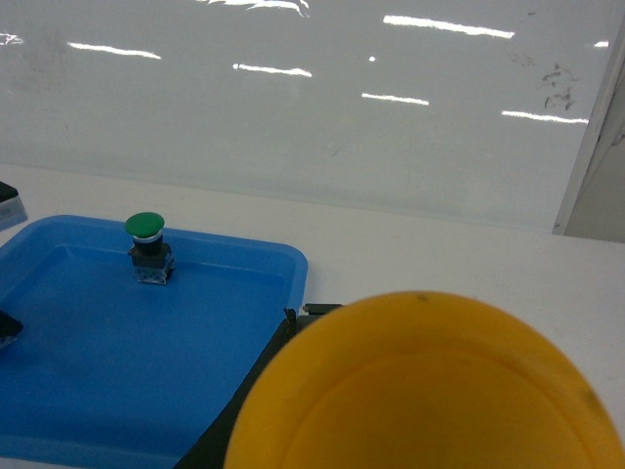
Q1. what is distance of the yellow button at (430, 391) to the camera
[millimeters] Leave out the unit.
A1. 64

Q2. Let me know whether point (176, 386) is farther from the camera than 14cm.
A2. Yes

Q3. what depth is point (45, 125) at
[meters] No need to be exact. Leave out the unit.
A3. 0.60

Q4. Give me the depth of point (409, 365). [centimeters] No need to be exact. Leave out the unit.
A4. 7

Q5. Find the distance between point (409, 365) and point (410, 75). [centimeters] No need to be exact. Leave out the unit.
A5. 56

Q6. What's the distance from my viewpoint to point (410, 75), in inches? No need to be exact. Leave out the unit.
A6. 22

